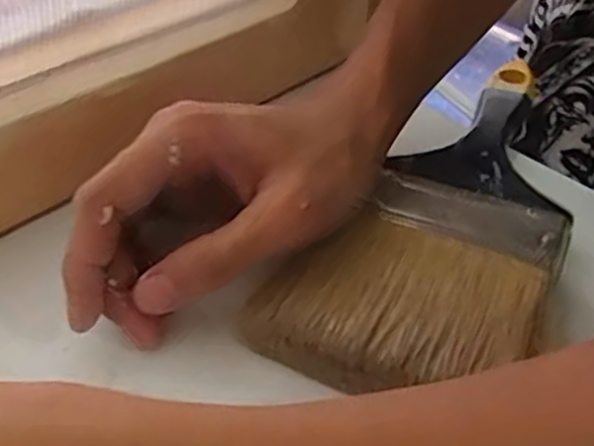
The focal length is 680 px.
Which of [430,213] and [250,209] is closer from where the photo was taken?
[250,209]

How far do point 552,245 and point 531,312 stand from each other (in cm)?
4.2

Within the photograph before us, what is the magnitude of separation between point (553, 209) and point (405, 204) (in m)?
0.064

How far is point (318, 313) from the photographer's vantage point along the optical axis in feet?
0.787

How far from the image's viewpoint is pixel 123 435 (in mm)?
135

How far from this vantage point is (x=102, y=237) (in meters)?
0.233

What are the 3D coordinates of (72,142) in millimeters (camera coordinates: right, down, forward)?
(-96, -34, 293)

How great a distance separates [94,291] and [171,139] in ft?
0.193

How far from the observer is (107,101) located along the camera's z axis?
0.295 meters

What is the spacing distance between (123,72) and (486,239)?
0.170m

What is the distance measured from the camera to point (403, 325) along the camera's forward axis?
0.237 meters

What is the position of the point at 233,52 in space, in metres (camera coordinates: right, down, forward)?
(-0.032, -0.085, 0.338)

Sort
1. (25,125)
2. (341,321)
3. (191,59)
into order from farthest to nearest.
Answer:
1. (191,59)
2. (25,125)
3. (341,321)

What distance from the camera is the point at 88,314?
0.775 feet

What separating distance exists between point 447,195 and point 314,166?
0.252 feet

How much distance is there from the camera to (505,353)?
0.233 meters

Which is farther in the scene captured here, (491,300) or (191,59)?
(191,59)

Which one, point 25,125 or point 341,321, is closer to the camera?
point 341,321

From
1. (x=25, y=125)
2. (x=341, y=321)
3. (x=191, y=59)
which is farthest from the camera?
(x=191, y=59)

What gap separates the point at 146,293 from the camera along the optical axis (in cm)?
24.2

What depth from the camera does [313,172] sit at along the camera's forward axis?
0.254 metres

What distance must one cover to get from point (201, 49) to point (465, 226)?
0.479 feet

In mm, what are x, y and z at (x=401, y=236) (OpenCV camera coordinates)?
(43, 5, 279)
